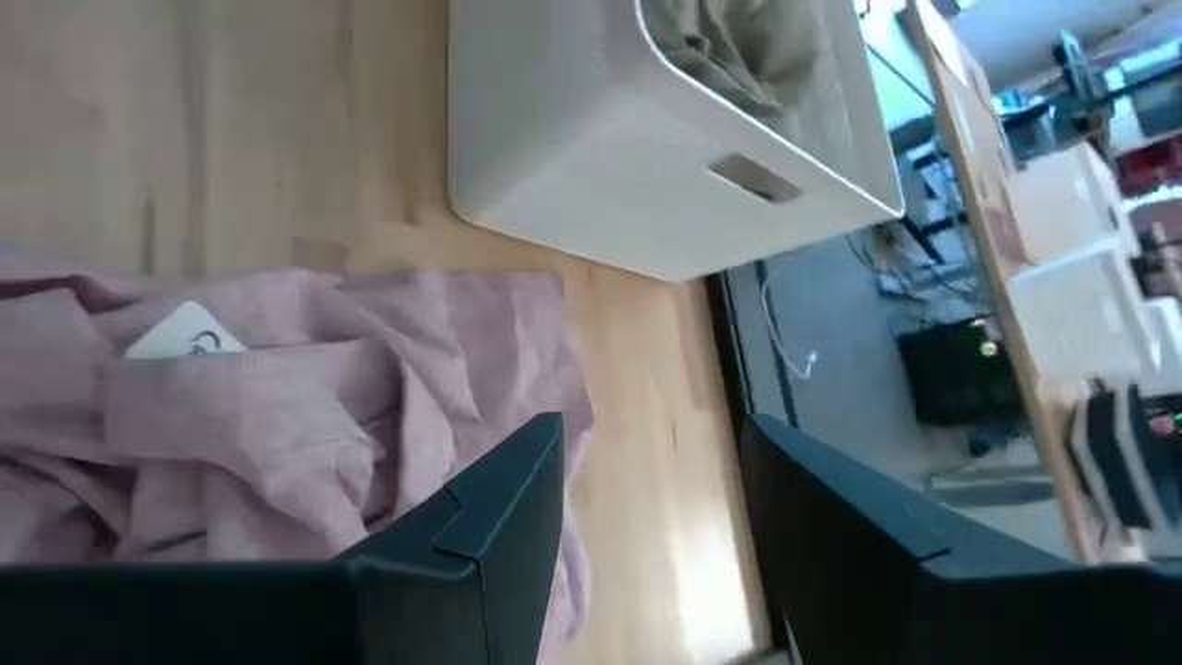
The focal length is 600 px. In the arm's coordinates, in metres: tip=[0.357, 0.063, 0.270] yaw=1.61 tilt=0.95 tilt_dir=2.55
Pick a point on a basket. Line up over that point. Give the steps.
Basket: at (628, 130)
Spot straight below the gripper: (335, 499)
Offset right in the picture ≈ 0.106 m
Offset up in the picture ≈ 0.199 m
Picture right, in the arm's axes = (cos(yaw), sin(yaw)) = (cos(1.61), sin(1.61)) = (-0.039, 0.999)
Picture up, in the arm's axes = (-sin(yaw), cos(yaw)) = (-0.999, -0.039)
Move = offset right × picture right + offset up × picture up = 0.106 × (-0.039, 0.999) + 0.199 × (-0.999, -0.039) = (-0.203, 0.098) m
Target = tip + move = (0.357, 0.063) + (-0.203, 0.098) = (0.154, 0.161) m
Length of the move = √((-0.203)² + 0.098²) = 0.225 m
Already lined up (within 0.02 m)? 0.225 ≥ 0.02, so no
